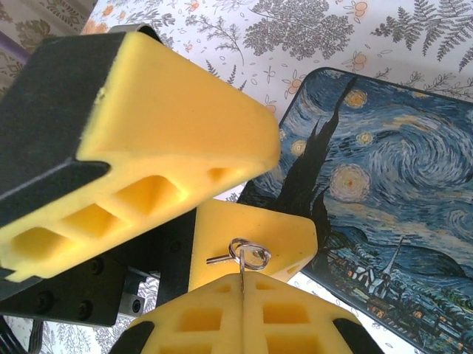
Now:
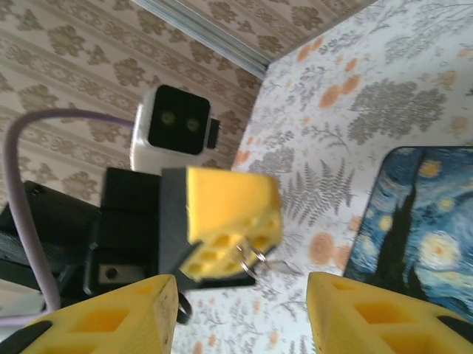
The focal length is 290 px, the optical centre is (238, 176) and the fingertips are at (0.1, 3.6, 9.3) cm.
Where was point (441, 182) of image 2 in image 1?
[365, 115]
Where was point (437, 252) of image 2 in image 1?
[348, 184]
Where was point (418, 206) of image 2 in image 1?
[337, 135]
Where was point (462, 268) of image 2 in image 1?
[368, 202]
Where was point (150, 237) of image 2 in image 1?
out of view
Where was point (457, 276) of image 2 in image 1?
[362, 209]
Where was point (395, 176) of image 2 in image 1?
[316, 99]
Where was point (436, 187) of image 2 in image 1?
[358, 120]
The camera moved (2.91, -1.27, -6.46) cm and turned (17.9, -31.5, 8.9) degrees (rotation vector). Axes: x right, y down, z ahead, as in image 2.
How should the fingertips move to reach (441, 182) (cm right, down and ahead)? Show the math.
In image 1: (365, 115)
Lens distortion: small
Corrected for the turn = (365, 115) rotated by (-17.9, 31.5, -8.9) degrees = (628, 155)
Shift in x = 628 - 441 = 187 px
Pixels from centre = 628 - 238 = 390 px
Depth = (focal length × move right - pixels from centre × move ahead) / shift = (290 × 2.91 - 390 × (-6.46)) / 187 = (843.9 - (-2519.4)) / 187 = 3363.3 / 187 = 18.0 cm
Right of the camera ≈ 12.8 cm
Down from the camera ≈ 0.4 cm
From the fingertips = (right, down, depth) - fingertips = (12.8, 0.4, 18.0) - (0.1, 3.6, 9.3) = (12.7, -3.2, 8.7) cm
If I closed now, would that point be between the fingertips? no
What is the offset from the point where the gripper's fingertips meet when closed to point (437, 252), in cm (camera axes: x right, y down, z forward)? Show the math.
In image 1: (348, 184)
Lens distortion: small
Corrected for the turn = (348, 184) rotated by (-17.9, 31.5, -8.9) degrees = (643, 266)
Shift in x = 643 - 437 = 206 px
Pixels from centre = 643 - 238 = 405 px
Depth = (focal length × move right - pixels from centre × move ahead) / shift = (290 × 2.91 - 405 × (-6.46)) / 206 = (843.9 - (-2616.3)) / 206 = 3460.2 / 206 = 16.8 cm
Right of the camera ≈ 11.7 cm
Down from the camera ≈ 4.5 cm
From the fingertips = (right, down, depth) - fingertips = (11.7, 4.5, 16.8) - (0.1, 3.6, 9.3) = (11.6, 0.9, 7.5) cm
If I closed now, would that point be between the fingertips? no
